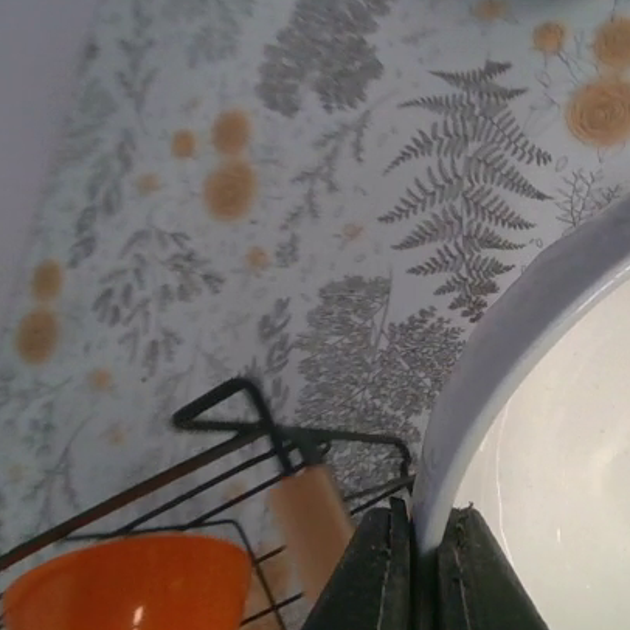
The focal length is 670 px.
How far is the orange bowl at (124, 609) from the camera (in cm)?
30.0
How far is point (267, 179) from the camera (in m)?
0.435
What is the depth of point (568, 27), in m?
0.384
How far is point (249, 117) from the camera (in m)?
0.447
